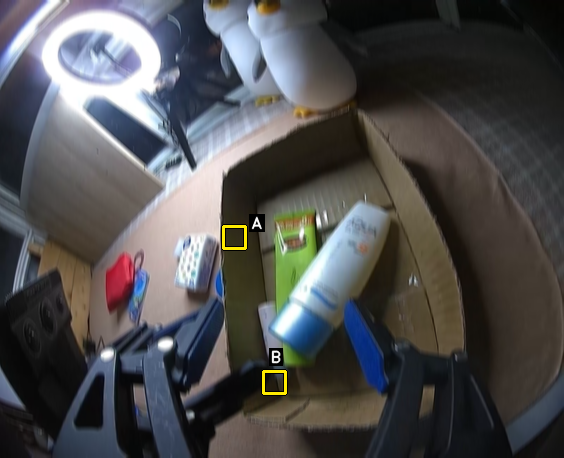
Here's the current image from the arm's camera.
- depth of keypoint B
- roughly 7.3 inches
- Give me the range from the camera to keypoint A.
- roughly 8.7 inches
